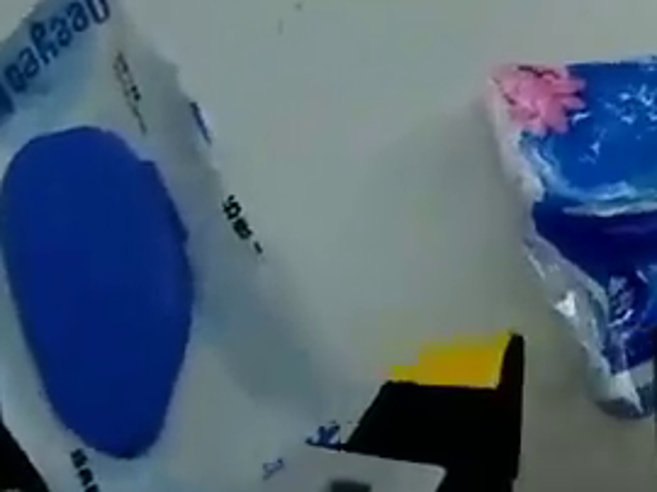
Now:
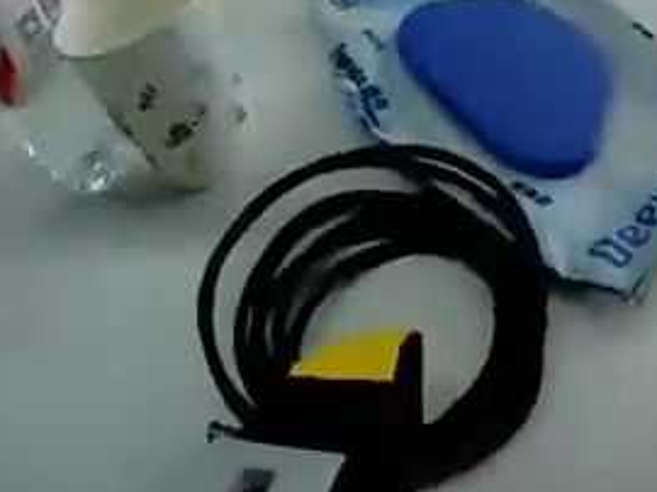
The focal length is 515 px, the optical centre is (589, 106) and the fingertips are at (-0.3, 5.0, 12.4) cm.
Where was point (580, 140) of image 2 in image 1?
[147, 398]
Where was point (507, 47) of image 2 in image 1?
[89, 229]
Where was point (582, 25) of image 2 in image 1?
[177, 196]
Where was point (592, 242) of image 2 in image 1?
out of view
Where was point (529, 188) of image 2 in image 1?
[87, 466]
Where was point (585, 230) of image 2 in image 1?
out of view
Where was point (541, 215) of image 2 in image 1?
out of view
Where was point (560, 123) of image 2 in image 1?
[124, 369]
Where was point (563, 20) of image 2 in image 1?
[159, 183]
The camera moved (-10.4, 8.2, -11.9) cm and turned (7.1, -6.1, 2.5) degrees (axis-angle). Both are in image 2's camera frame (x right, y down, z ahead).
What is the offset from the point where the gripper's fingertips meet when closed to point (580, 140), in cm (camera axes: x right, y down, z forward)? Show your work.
In image 1: (147, 398)
Lens distortion: too large to triangulate
Depth ≈ 19.6 cm
Right of the camera = (x - centre x) × depth / focal length = (580 - 589) × 19.6 / 515 = -0.3 cm
Down from the camera = (y - centre y) × depth / focal length = (140 - 106) × 19.6 / 515 = 1.3 cm
From the fingertips = (right, down, depth) - fingertips = (-0.3, 1.3, 19.6) - (-0.3, 5.0, 12.4) = (0.0, -3.7, 7.2) cm
Would closing now pinch that exact spot? no
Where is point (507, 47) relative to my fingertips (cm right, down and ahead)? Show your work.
In image 1: (89, 229)
Lens distortion: too large to triangulate
Depth ≈ 22.1 cm
Right of the camera = (x - centre x) × depth / focal length = (507 - 589) × 22.1 / 515 = -3.5 cm
Down from the camera = (y - centre y) × depth / focal length = (47 - 106) × 22.1 / 515 = -2.5 cm
From the fingertips = (right, down, depth) - fingertips = (-3.5, -2.5, 22.1) - (-0.3, 5.0, 12.4) = (-3.2, -7.5, 9.7) cm
Would closing now pinch that exact spot? no
